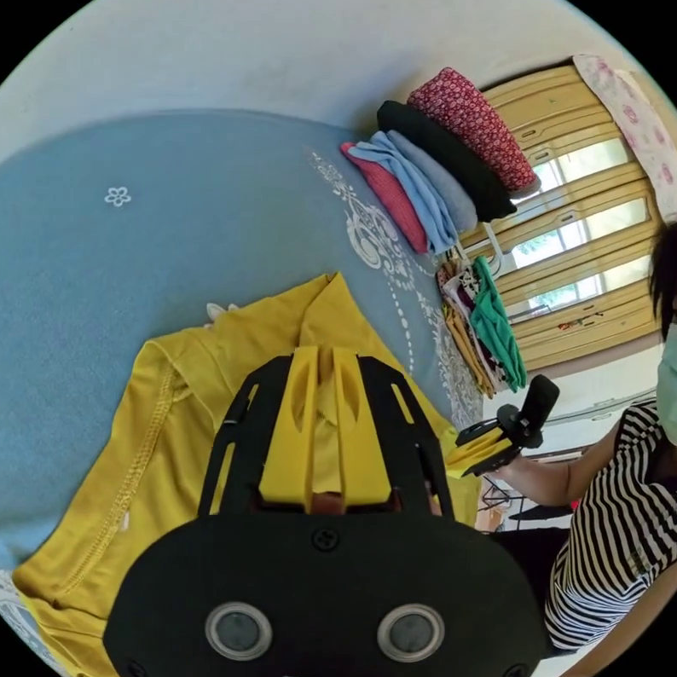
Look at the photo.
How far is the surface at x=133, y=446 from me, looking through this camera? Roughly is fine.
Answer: 4 inches
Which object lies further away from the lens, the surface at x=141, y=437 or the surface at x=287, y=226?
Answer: The surface at x=287, y=226
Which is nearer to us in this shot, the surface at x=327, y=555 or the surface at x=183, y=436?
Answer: The surface at x=327, y=555
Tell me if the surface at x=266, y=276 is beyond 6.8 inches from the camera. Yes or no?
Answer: Yes
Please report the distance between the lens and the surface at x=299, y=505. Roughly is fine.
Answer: 2 inches
